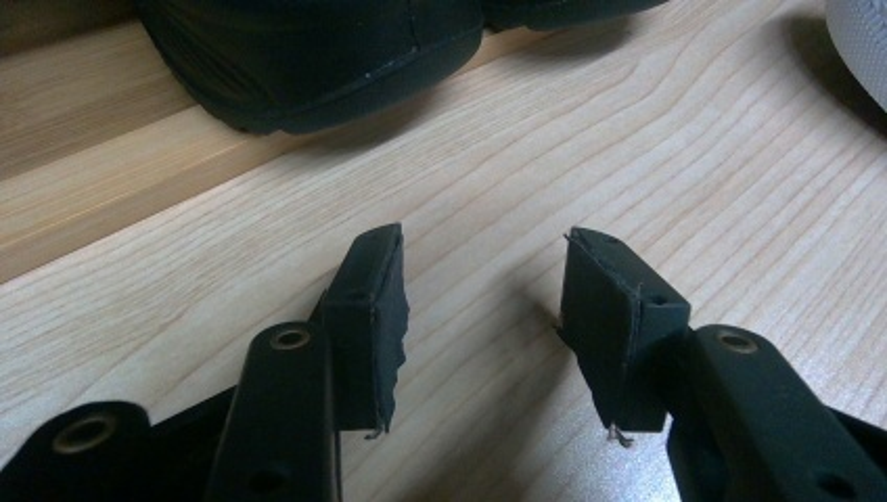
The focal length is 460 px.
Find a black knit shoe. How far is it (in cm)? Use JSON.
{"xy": [291, 65], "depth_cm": 9.8}
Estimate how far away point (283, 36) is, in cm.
9.4
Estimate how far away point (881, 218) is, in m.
0.133
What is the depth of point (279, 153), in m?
0.131
